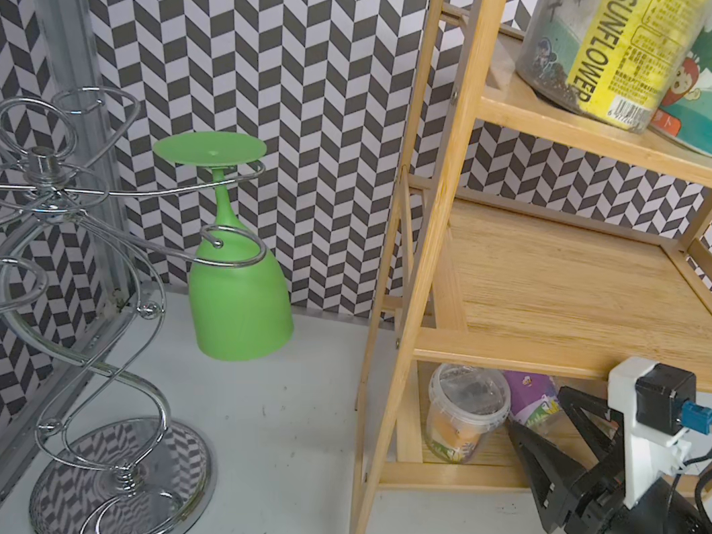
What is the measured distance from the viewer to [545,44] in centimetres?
21.6

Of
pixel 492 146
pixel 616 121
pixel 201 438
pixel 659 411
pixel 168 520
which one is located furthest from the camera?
pixel 492 146

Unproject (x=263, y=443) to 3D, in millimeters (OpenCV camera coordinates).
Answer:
(-103, 201, 571)

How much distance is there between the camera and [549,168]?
0.617m

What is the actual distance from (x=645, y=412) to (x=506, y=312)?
4.26 inches

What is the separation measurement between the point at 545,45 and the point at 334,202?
0.479 meters

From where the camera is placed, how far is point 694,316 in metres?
0.340

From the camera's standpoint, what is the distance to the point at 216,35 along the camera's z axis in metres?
0.582

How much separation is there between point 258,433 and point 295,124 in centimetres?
36.7

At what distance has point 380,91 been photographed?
23.14 inches

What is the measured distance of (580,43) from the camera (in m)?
0.203

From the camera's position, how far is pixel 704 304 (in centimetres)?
35.8

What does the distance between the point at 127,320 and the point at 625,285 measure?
644mm

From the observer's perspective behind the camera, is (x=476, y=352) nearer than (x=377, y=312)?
Yes

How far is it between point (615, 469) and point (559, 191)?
0.449 meters

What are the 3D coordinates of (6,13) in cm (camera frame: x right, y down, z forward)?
(-31.2, -21.9, 53.4)

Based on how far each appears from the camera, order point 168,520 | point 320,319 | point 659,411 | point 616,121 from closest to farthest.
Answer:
point 616,121 < point 659,411 < point 168,520 < point 320,319

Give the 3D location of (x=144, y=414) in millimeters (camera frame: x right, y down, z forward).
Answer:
(-232, 162, 582)

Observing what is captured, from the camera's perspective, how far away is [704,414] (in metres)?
0.231

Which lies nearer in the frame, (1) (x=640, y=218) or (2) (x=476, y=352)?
(2) (x=476, y=352)

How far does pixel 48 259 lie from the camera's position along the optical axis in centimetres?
63.1

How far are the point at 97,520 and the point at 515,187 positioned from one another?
0.604 metres

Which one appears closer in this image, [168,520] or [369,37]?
[168,520]
